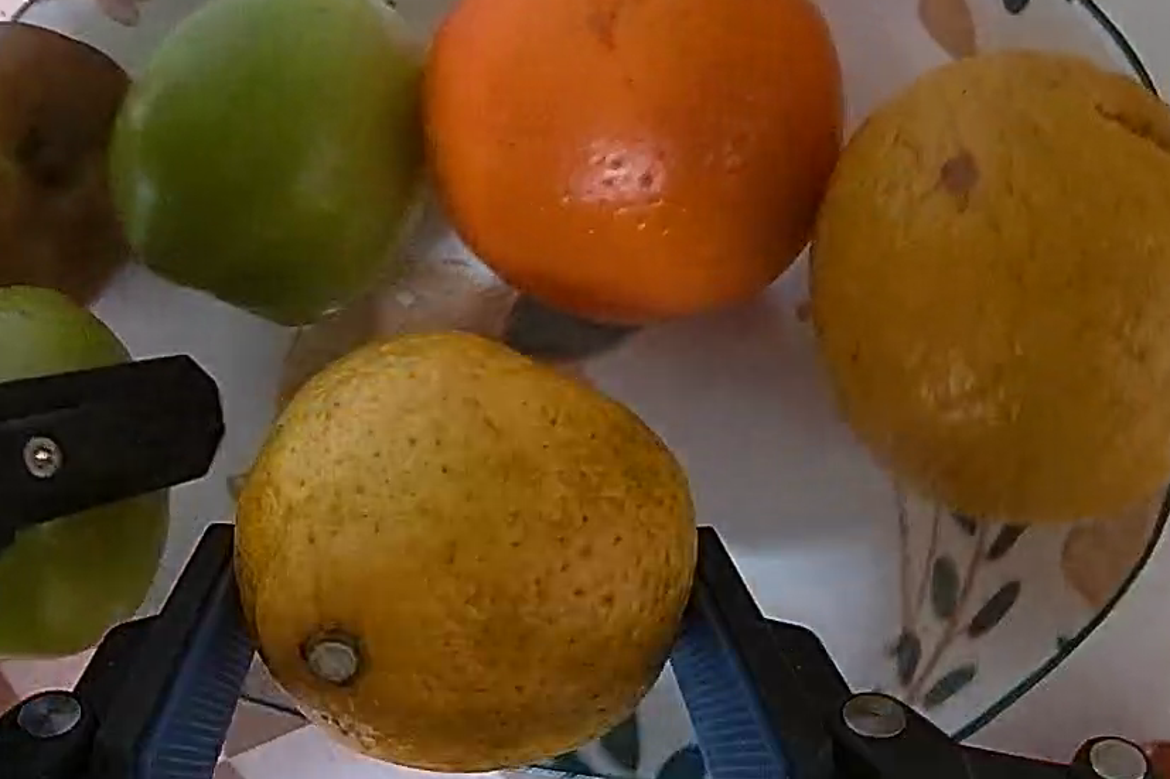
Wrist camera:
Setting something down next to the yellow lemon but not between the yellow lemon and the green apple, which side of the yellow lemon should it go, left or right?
right
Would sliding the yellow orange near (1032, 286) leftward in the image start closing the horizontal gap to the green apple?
yes
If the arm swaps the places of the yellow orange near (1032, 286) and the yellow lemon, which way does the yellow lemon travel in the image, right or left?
right
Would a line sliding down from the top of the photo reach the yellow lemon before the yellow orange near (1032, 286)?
no
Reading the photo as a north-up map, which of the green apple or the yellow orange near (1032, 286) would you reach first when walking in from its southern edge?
the yellow orange
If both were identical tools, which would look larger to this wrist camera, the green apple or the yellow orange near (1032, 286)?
the yellow orange
